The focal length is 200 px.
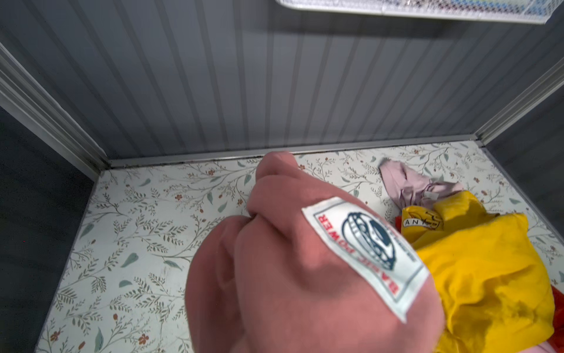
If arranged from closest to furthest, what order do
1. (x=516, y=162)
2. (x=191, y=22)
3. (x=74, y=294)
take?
(x=191, y=22)
(x=74, y=294)
(x=516, y=162)

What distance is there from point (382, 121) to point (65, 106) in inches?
29.60

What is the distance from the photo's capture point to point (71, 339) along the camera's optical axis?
1.052 feet

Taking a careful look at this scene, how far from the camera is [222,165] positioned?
0.520 m

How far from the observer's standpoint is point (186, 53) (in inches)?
14.01

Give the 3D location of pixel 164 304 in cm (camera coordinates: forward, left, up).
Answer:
(35.6, 21.1, -21.4)

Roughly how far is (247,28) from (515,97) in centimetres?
79.8

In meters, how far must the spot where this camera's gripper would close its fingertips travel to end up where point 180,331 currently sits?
0.358

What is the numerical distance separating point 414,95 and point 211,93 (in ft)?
1.674

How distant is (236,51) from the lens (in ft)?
1.204

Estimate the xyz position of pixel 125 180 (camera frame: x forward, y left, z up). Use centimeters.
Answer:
(47.3, 37.4, -0.8)

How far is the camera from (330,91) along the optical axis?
1.542 feet

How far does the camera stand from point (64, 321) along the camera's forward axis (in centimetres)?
33.1

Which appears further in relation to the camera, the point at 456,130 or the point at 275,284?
the point at 456,130

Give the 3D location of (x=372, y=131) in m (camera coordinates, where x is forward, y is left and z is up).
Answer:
(0.611, -0.279, 0.131)

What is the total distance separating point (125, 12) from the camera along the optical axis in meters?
0.298

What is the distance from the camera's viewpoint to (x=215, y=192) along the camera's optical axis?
478 millimetres

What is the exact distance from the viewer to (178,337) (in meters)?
0.334

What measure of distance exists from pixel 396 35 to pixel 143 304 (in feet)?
2.197

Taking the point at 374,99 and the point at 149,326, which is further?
the point at 374,99

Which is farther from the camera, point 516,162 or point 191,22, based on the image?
point 516,162

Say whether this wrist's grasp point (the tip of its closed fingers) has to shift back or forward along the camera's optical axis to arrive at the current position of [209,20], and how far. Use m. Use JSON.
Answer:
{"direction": "forward", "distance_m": 0.228}

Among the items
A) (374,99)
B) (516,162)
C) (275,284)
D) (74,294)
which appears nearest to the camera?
(275,284)

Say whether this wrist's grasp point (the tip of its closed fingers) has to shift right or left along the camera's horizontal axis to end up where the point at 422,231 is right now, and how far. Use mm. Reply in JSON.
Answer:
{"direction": "right", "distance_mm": 270}

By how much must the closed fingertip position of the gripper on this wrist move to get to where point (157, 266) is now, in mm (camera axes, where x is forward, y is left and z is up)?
(292, 242, -113)

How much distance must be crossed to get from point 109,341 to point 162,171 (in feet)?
1.035

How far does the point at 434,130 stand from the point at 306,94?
19.33 inches
